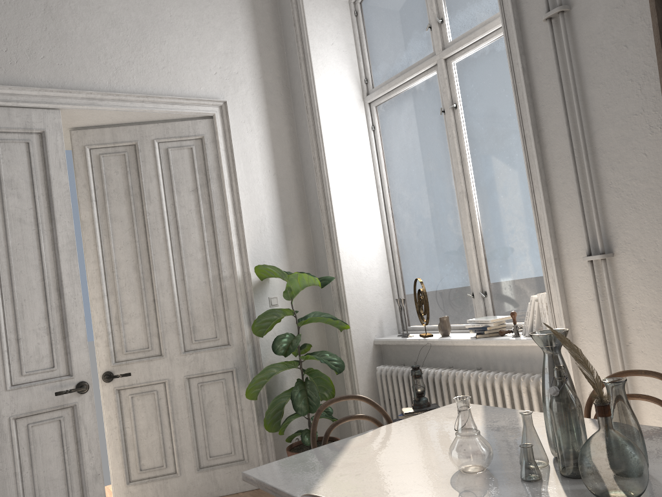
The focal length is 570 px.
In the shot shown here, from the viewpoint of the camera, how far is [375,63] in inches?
183

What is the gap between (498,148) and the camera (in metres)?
3.70

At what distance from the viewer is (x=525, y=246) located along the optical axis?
359 cm

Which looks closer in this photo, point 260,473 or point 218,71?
point 260,473

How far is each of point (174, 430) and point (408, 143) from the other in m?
2.75

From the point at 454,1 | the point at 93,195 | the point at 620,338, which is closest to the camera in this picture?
the point at 620,338

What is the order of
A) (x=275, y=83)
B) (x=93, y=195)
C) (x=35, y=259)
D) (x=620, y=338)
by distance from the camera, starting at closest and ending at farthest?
(x=620, y=338) → (x=35, y=259) → (x=93, y=195) → (x=275, y=83)

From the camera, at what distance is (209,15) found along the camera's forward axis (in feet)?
14.7

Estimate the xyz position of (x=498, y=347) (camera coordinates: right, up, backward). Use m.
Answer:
(1.04, -0.58, -3.54)

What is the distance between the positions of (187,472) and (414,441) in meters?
2.58

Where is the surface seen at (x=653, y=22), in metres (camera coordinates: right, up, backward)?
(1.27, 0.91, -2.27)

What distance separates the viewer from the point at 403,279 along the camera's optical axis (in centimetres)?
459

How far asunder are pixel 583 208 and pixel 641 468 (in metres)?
1.56

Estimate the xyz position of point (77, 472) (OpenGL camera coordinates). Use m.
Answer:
(-1.60, -1.38, -3.61)

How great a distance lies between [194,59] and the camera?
4361 millimetres

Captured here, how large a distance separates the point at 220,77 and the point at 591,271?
3.10m

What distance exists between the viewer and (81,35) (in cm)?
392

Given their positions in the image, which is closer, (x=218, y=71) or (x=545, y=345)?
(x=545, y=345)

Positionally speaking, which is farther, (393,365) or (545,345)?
(393,365)

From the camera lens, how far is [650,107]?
2401 mm

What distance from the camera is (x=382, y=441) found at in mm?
2210

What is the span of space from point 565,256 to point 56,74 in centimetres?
336

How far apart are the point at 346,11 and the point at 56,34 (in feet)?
7.32
